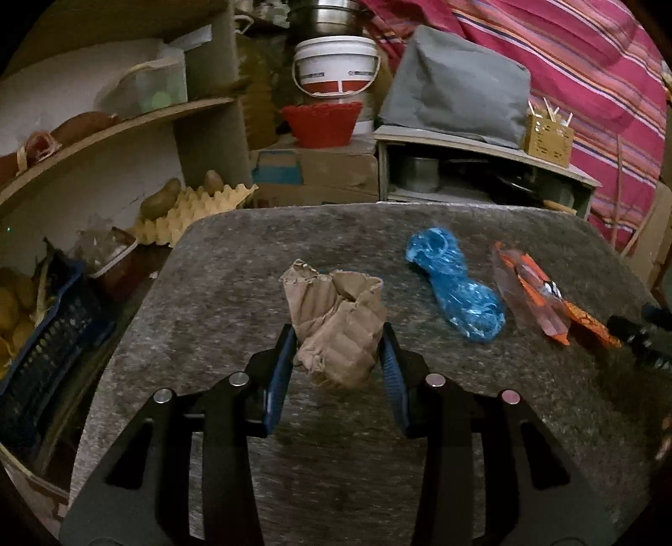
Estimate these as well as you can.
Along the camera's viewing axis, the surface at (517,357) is 164 mm out.
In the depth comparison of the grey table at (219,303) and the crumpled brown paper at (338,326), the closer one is the crumpled brown paper.
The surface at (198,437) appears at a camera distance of 136 mm.
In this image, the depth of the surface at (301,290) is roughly 106 mm.
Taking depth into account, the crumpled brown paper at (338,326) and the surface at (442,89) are 818 mm apart.
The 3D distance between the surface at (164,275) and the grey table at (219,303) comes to 111 mm.
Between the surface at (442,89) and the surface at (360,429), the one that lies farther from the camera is the surface at (442,89).
